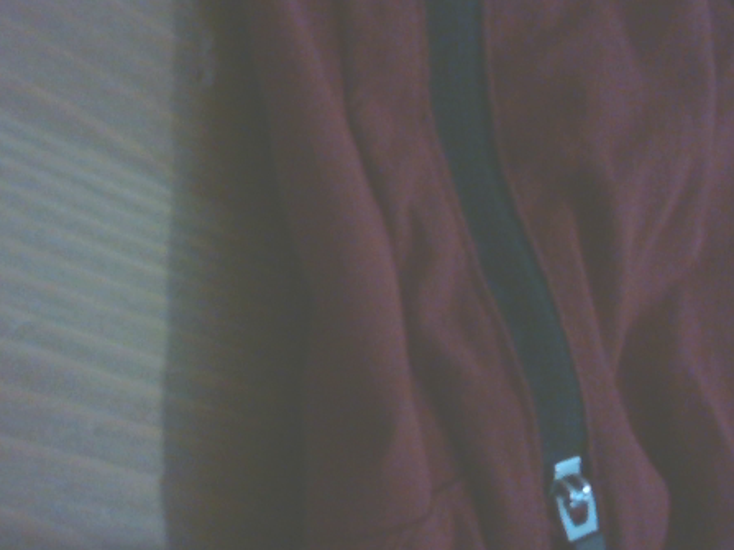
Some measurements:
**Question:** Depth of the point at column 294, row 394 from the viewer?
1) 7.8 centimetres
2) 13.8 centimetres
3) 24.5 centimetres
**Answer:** 2

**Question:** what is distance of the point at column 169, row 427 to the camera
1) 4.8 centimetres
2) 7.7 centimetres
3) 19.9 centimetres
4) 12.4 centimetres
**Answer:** 4

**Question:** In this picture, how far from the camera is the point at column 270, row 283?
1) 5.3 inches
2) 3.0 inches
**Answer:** 1

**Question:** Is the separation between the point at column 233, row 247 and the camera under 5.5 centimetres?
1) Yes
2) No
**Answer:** 2

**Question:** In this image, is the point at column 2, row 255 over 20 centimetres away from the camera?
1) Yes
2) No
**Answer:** 2

